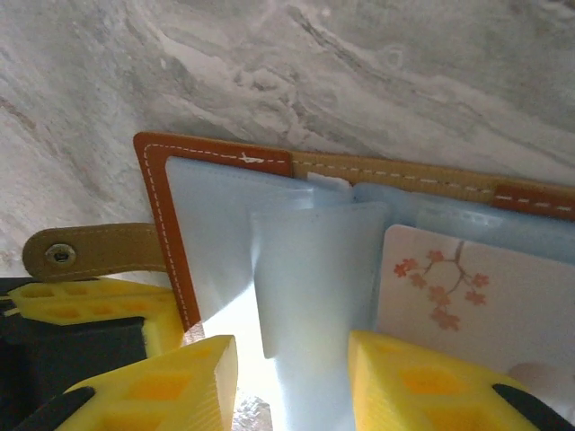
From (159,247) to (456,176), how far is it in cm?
10.7

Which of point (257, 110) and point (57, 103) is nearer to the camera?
point (257, 110)

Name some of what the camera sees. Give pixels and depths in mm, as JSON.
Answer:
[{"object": "whitish credit card", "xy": [467, 297], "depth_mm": 73}]

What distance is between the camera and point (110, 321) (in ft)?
0.375

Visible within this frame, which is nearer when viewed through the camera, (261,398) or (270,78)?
(270,78)

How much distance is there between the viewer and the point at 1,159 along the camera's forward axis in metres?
0.200

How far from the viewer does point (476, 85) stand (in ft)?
0.207

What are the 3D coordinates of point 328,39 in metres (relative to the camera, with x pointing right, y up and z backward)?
(0.008, 0.037, -0.074)

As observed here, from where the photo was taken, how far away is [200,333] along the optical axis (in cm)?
13.9

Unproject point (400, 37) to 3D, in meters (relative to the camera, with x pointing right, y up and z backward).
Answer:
(0.021, 0.034, -0.066)

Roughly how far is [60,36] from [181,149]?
6.7cm

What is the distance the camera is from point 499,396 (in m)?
0.059

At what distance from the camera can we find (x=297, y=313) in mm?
95

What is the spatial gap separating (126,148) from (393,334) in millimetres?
110

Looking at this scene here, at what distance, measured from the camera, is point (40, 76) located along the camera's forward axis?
0.458ft

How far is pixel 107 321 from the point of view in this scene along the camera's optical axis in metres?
0.114

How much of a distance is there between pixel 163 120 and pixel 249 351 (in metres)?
0.084

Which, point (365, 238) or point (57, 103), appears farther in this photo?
point (57, 103)
